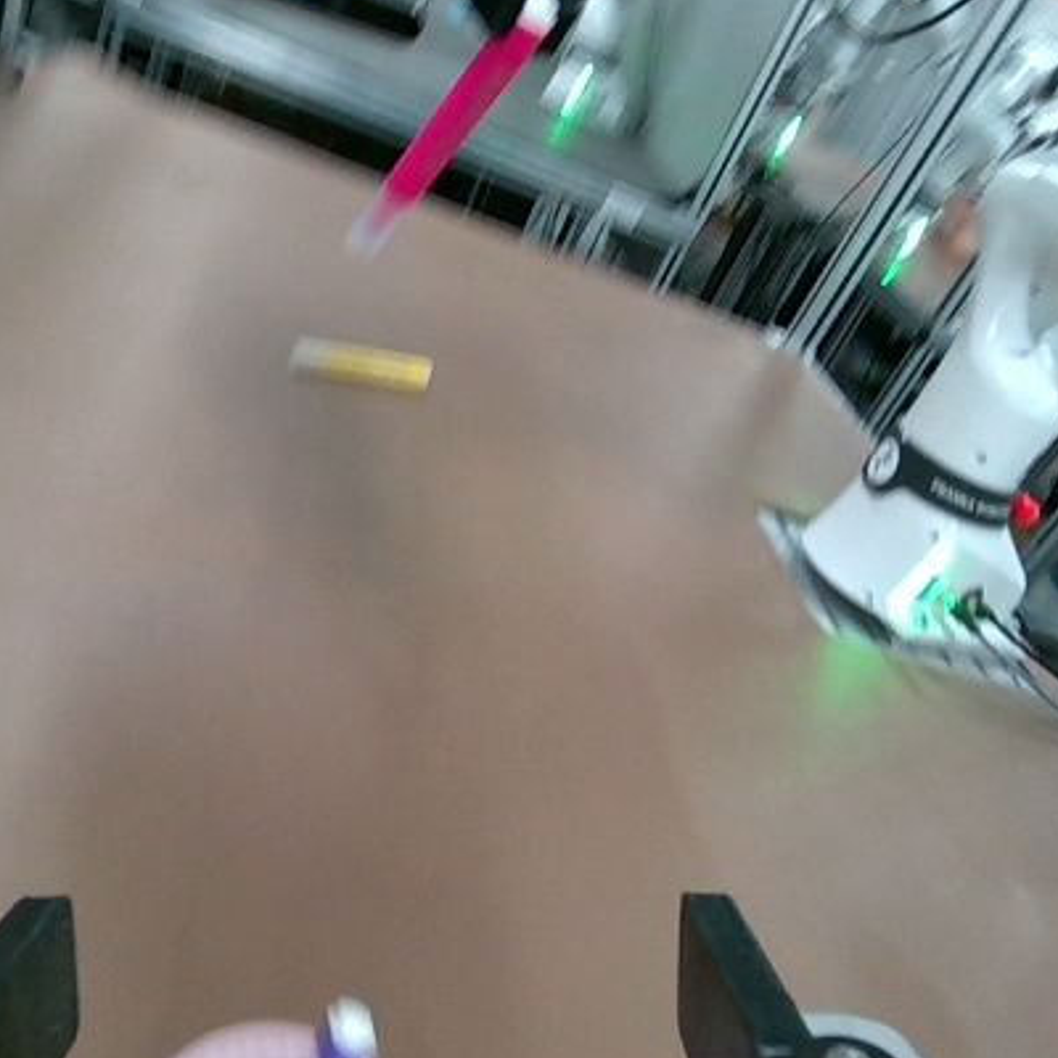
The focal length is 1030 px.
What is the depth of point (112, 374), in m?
0.753
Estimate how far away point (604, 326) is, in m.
1.306
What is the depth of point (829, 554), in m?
0.930
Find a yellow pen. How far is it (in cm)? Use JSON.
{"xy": [363, 366], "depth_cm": 91.5}
